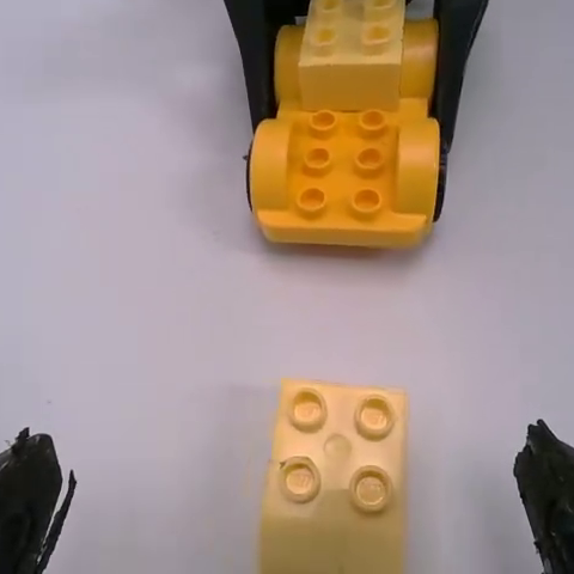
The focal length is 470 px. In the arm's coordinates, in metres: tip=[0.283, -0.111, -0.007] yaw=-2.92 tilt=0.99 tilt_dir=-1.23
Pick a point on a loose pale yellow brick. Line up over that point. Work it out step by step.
Loose pale yellow brick: at (334, 504)
Spot straight below the gripper: (295, 472)
Gap right in the image: about 0.009 m
Gap up in the image: about -0.007 m
Image right, in the arm's axes = (cos(yaw), sin(yaw)) = (cos(-2.92), sin(-2.92)) = (-0.976, -0.220)
Image up, in the arm's axes = (-sin(yaw), cos(yaw)) = (0.220, -0.976)
Move = gap right * image right + gap up * image up = 0.009 * (-0.976, -0.220) + (-0.007) * (0.220, -0.976) = (-0.010, 0.005) m
New position = tip + move = (0.283, -0.111) + (-0.010, 0.005) = (0.273, -0.106) m
Distance to move = sqrt((-0.010)^2 + 0.005^2) = 0.011 m
Lined up to begin with (within 0.02 m)? 0.011 < 0.02, so yes
